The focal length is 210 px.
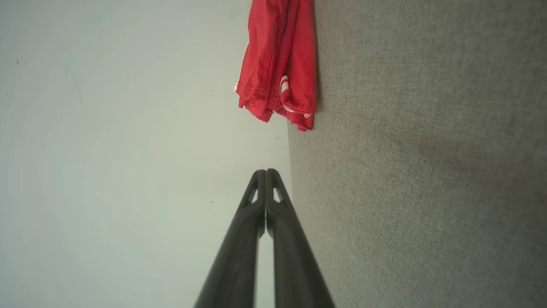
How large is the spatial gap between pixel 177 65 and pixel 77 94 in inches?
8.65

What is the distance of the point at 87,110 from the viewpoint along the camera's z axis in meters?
0.438

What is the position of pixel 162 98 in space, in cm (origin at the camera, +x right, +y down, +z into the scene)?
(-23.6, -11.7, 44.6)

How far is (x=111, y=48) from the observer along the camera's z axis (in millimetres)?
412

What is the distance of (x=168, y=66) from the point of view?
1.418 ft

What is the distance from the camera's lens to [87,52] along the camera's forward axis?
409 millimetres

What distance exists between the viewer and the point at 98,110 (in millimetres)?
439

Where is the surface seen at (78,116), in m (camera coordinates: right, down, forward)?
(-0.421, -0.080, 0.441)

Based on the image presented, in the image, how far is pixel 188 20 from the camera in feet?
1.376

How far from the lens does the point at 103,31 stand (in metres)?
0.403

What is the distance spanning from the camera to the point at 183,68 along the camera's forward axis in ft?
1.442

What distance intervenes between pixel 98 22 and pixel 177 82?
184 mm

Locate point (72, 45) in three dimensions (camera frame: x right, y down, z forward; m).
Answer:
(-0.405, -0.217, 0.402)

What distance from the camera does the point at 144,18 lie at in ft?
1.328
